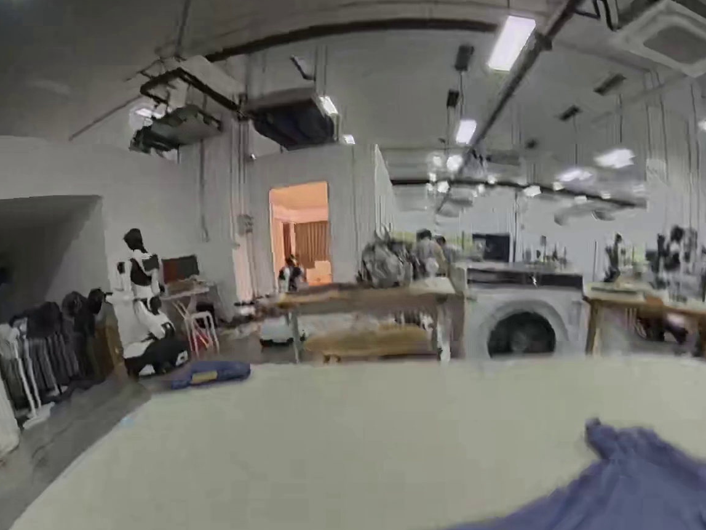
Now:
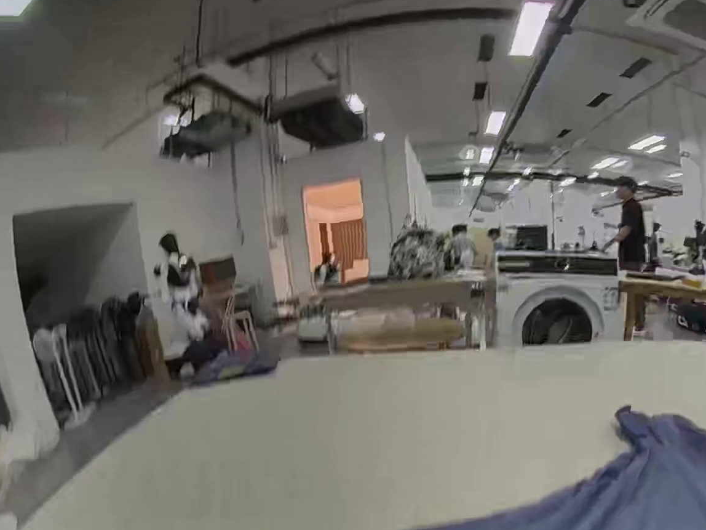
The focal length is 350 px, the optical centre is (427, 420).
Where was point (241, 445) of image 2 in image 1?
[226, 454]
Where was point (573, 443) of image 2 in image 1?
[547, 453]
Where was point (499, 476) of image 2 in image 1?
[482, 485]
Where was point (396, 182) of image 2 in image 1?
[364, 186]
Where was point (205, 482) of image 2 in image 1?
[193, 493]
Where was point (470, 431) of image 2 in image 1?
[451, 441]
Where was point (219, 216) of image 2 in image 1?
[184, 212]
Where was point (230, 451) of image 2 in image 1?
[215, 460]
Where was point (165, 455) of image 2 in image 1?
[145, 463]
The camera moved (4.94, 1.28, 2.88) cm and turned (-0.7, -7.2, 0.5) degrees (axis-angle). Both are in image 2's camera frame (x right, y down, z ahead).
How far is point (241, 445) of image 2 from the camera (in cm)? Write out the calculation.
Same point in image 1: (226, 454)
Lens distortion: too large to triangulate
Depth by eye ≈ 60.0 cm
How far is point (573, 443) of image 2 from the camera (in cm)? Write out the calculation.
Same point in image 1: (547, 453)
Lens distortion: too large to triangulate
Depth by eye ≈ 53.6 cm
